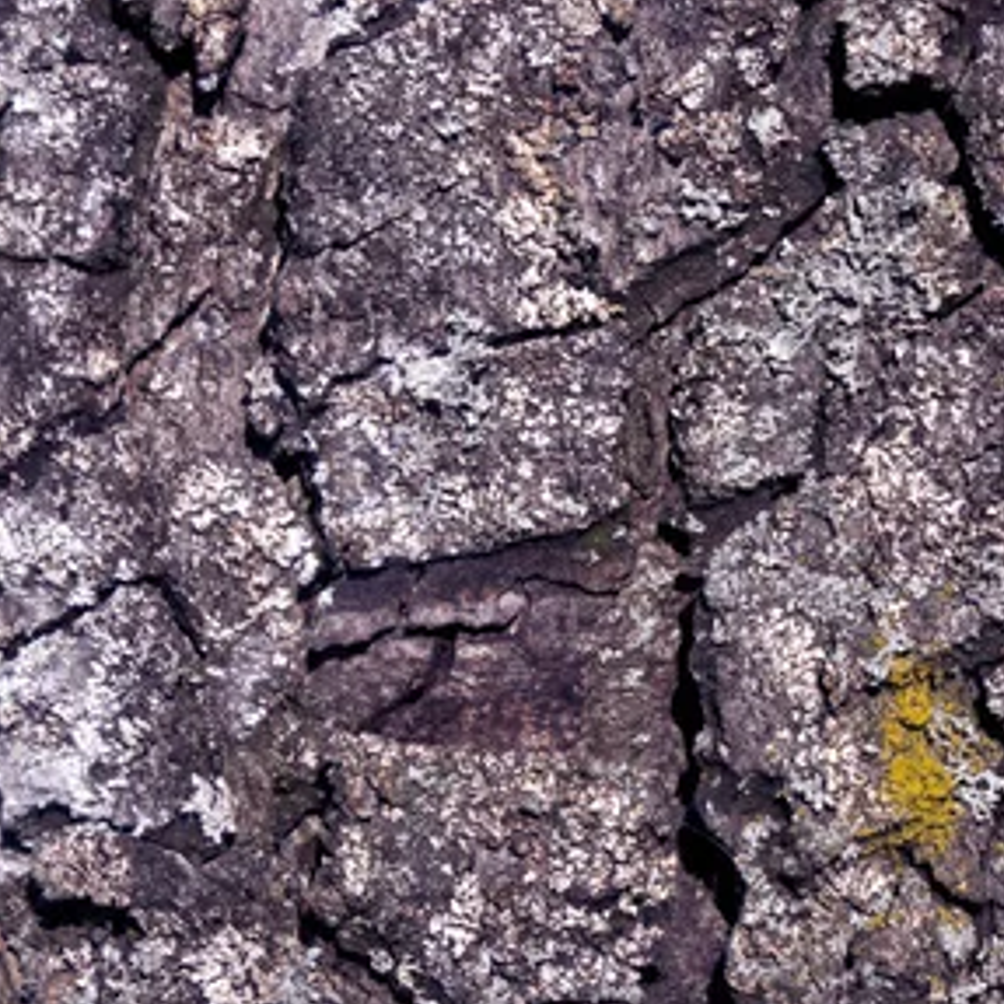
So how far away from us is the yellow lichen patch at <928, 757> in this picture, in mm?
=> It's 472 millimeters away.
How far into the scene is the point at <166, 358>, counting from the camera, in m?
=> Roughly 0.468 meters from the viewpoint.
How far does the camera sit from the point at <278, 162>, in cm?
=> Depth: 46.4 centimeters.
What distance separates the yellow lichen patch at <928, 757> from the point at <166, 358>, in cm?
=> I'd say 12.2 centimeters.
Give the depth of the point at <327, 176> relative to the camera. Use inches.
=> About 18.2 inches.
